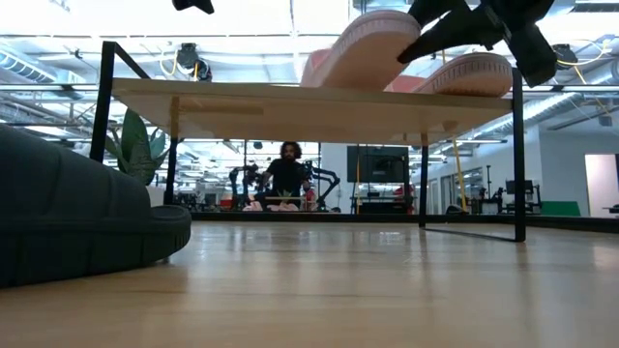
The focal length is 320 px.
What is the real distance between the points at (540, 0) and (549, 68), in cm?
7.9
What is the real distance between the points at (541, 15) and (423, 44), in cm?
11.8
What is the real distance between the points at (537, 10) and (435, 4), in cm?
8.9
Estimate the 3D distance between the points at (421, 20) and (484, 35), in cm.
6.3
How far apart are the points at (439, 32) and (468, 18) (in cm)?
2.6
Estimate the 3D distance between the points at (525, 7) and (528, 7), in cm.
0.2
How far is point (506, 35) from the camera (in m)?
0.228
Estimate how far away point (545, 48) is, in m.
0.219
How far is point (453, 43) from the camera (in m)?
0.288
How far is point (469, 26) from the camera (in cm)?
24.4
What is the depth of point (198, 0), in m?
0.468
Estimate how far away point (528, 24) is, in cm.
22.3
